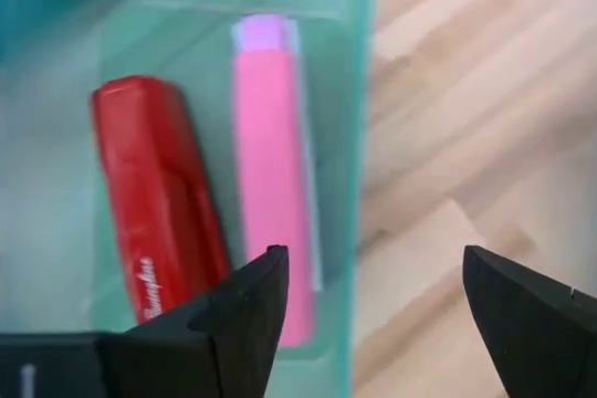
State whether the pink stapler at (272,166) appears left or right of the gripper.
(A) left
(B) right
A
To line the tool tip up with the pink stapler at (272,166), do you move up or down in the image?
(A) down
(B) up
B
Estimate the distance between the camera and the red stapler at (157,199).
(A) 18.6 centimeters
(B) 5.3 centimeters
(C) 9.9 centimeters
A
